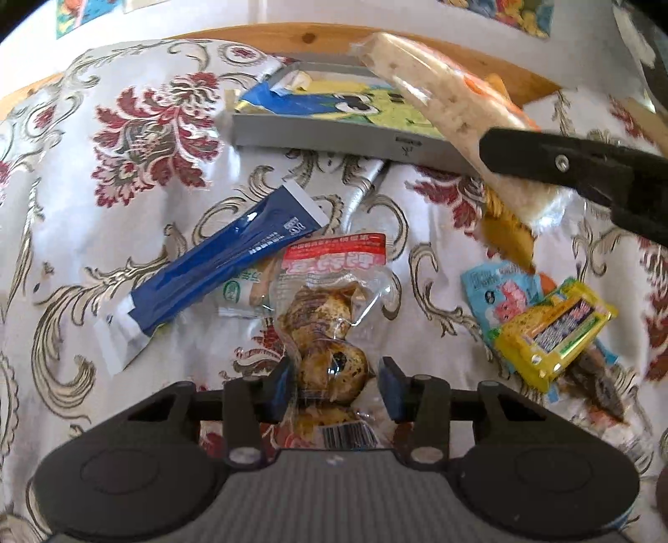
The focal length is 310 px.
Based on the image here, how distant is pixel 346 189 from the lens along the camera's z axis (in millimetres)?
251

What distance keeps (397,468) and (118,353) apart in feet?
0.603

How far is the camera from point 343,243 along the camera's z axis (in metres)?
0.170

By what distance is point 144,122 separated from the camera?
0.770ft

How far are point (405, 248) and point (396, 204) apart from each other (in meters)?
0.041

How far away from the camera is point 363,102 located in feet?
1.212

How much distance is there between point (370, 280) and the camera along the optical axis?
153 mm

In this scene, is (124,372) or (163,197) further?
(163,197)

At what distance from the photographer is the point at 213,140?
26.6 centimetres

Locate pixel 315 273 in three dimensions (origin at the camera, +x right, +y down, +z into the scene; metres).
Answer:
(-0.011, -0.008, 0.159)

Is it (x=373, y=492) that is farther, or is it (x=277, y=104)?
(x=277, y=104)

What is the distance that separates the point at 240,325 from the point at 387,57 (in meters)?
0.186

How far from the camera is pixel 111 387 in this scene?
0.473 feet

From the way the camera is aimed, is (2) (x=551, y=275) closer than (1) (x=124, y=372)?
No

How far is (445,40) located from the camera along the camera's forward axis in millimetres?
391

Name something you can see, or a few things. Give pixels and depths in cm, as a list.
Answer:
- egg pack (330,334): 13.5 cm

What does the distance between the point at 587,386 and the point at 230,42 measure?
1.815 ft

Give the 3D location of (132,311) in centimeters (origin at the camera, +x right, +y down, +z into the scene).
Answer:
(-12.9, 1.3, 16.5)
